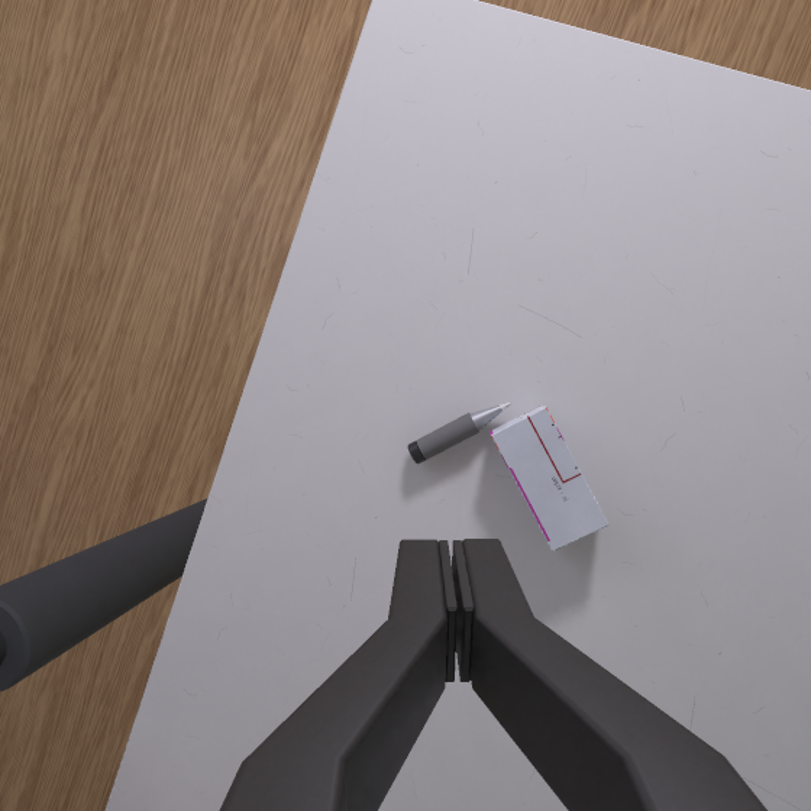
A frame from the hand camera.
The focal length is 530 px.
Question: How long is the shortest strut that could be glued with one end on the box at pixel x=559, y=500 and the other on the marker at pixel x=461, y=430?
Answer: roughly 0.5 centimetres

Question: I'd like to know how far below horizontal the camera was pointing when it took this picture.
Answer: roughly 82 deg

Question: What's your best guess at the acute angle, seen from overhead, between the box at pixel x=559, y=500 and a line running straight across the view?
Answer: roughly 62 deg

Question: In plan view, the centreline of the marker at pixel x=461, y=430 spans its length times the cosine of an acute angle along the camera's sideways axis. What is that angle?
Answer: roughly 28 deg

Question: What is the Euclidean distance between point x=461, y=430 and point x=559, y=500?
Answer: roughly 9.0 centimetres

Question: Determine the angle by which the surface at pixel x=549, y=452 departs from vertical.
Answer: roughly 90 deg

